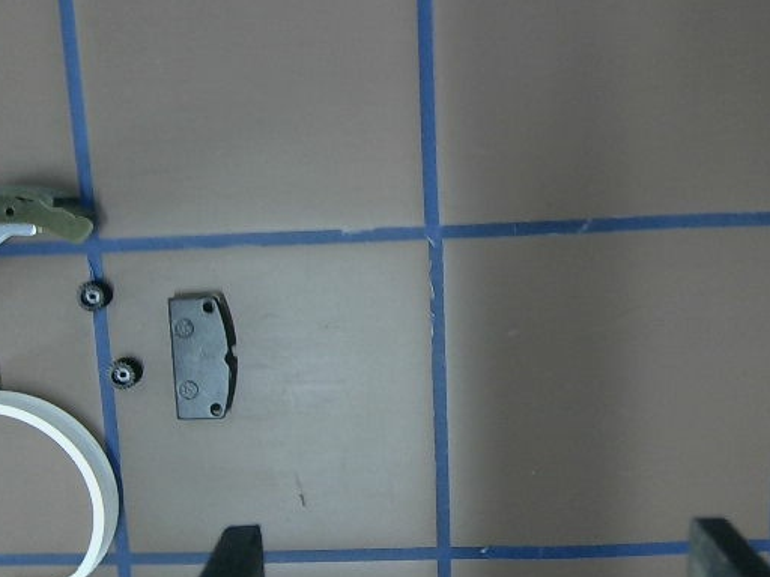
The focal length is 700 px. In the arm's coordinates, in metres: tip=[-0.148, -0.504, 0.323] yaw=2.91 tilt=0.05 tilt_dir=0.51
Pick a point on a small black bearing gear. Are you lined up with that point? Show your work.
Small black bearing gear: at (127, 370)
Spot straight below the gripper: (453, 301)
Error right in the image ≈ -0.230 m
Error up in the image ≈ -0.048 m
Image right, in the arm's axes = (cos(yaw), sin(yaw)) = (cos(2.91), sin(2.91)) = (-0.973, 0.230)
Image up, in the arm's axes = (-sin(yaw), cos(yaw)) = (-0.230, -0.973)
Move = error right × image right + error up × image up = -0.230 × (-0.973, 0.230) + (-0.048) × (-0.230, -0.973) = (0.235, -0.006) m
New position = tip + move = (-0.148, -0.504) + (0.235, -0.006) = (0.087, -0.510) m
Distance to move = √(0.235² + (-0.006)²) = 0.235 m
Lined up (within 0.02 m)? 0.235 ≥ 0.02, so no
